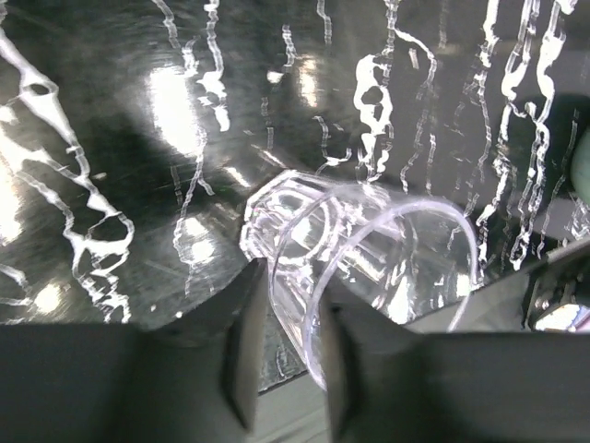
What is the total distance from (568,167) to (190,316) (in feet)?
1.268

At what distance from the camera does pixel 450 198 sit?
26.9cm

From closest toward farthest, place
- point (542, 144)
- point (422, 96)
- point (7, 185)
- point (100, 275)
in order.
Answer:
point (7, 185) → point (100, 275) → point (422, 96) → point (542, 144)

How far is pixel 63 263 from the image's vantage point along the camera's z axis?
0.515 ft

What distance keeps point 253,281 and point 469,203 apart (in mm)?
226

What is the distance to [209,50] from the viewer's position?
15.6 cm

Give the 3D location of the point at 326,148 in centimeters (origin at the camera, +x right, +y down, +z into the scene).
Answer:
(1.7, -4.3, 20.2)

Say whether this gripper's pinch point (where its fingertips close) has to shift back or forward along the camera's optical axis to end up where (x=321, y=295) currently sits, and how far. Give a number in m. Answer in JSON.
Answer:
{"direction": "back", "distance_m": 0.037}

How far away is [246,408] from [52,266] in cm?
11.8

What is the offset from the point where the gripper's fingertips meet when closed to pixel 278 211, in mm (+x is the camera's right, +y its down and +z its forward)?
(-8, -26, 46)

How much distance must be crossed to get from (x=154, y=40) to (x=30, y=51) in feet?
0.142

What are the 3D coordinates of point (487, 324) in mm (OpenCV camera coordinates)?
(193, 100, 360)

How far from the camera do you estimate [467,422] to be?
0.100 feet

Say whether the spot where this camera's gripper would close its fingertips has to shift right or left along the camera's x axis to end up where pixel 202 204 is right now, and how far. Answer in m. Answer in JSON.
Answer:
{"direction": "left", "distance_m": 0.045}

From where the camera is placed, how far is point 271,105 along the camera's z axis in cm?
17.8

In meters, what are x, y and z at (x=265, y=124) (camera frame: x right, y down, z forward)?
(-0.016, -0.050, 0.180)

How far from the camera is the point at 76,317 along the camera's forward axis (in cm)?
16.8

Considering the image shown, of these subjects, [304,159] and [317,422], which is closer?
[304,159]

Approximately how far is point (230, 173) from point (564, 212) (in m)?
0.359

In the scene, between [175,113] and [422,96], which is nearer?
[175,113]

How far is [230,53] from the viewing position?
16.1 cm

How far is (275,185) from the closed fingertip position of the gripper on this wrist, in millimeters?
61

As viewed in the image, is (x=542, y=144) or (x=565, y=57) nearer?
(x=565, y=57)

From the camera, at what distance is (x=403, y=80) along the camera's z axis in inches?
8.33

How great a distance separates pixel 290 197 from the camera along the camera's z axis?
0.639 ft

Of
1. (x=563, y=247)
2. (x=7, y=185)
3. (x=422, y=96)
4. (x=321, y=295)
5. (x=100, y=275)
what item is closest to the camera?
(x=321, y=295)

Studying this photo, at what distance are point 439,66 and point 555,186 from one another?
0.207 meters
